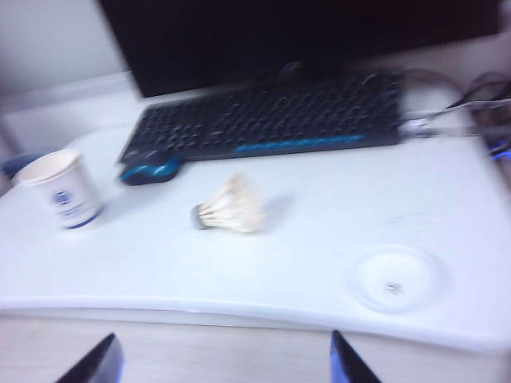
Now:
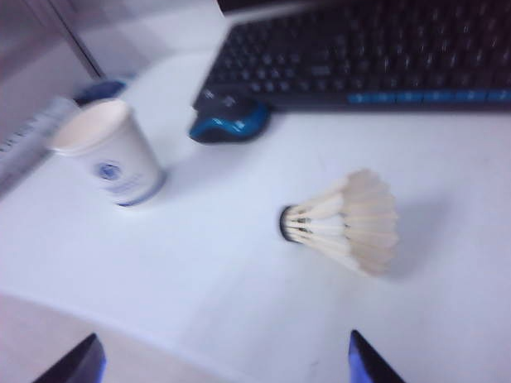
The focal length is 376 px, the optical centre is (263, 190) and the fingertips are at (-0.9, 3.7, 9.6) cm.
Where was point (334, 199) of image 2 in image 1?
[226, 197]
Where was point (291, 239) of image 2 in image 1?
[204, 224]
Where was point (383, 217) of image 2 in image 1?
[257, 203]
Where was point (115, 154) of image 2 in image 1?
[67, 184]
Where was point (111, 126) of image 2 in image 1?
[65, 163]
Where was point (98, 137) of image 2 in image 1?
[56, 170]
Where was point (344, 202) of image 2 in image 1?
[232, 198]
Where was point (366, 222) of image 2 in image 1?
[248, 207]
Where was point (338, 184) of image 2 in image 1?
[225, 187]
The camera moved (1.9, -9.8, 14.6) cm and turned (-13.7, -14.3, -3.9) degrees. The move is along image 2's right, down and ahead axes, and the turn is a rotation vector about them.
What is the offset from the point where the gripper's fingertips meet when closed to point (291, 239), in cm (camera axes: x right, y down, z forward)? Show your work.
Same point in image 1: (204, 224)
Lens distortion: small
Corrected for the turn = (204, 224) rotated by (13.7, 14.3, 3.9) degrees = (300, 132)
Parallax in y = 132 - 239 = -107 px
Pixels from centre = 132 - 190 = -58 px
Depth = (focal length * move down - pixels from centre * move ahead) / parallax = (376 * (-9.8) - (-58) * 14.6) / (-107) = (-3684.8 - (-846.8)) / (-107) = -2838 / (-107) = 26.5 cm
Right of the camera = (x - centre x) * depth / focal length = (291 - 263) * 26.5 / 376 = 2.0 cm
Down from the camera = (y - centre y) * depth / focal length = (239 - 190) * 26.5 / 376 = 3.5 cm
Offset = (right, down, depth) - fingertips = (2.0, 3.5, 26.5) - (-0.9, 3.7, 9.6) = (2.9, -0.2, 16.9) cm
Would closing now pinch that exact spot? no
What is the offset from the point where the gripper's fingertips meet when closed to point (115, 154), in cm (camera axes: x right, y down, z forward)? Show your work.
Same point in image 1: (67, 184)
Lens distortion: small
Corrected for the turn = (67, 184) rotated by (13.7, 14.3, 3.9) degrees = (174, 87)
Parallax in y = 87 - 154 = -67 px
Pixels from centre = 87 - 190 = -103 px
Depth = (focal length * move down - pixels from centre * move ahead) / parallax = (376 * (-9.8) - (-103) * 14.6) / (-67) = (-3684.8 - (-1503.8)) / (-67) = -2181 / (-67) = 32.6 cm
Right of the camera = (x - centre x) * depth / focal length = (115 - 263) * 32.6 / 376 = -12.8 cm
Down from the camera = (y - centre y) * depth / focal length = (154 - 190) * 32.6 / 376 = -3.1 cm
Offset = (right, down, depth) - fingertips = (-12.8, -3.1, 32.6) - (-0.9, 3.7, 9.6) = (-11.9, -6.8, 23.0) cm
Would closing now pinch that exact spot? no
